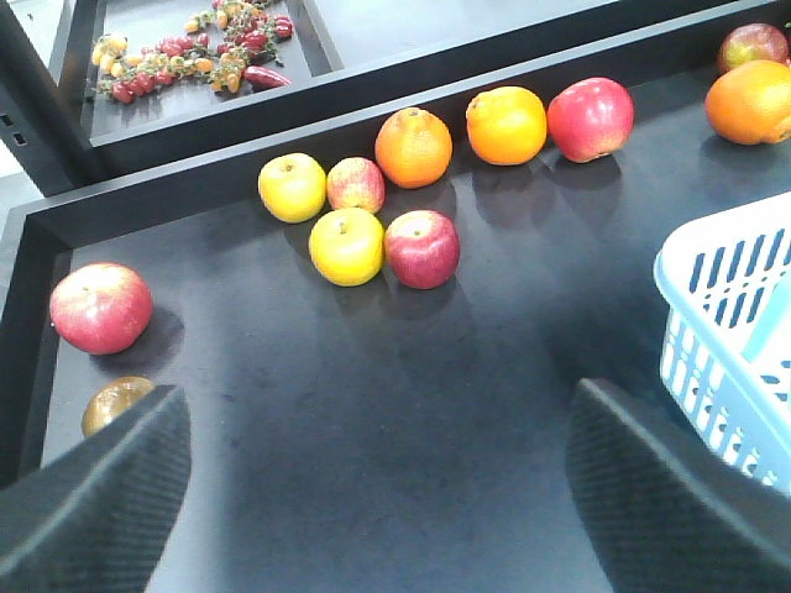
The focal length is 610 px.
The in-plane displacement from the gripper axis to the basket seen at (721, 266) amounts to 26.0cm right and 9.6cm down.
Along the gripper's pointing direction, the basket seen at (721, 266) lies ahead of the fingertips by 32.5cm.
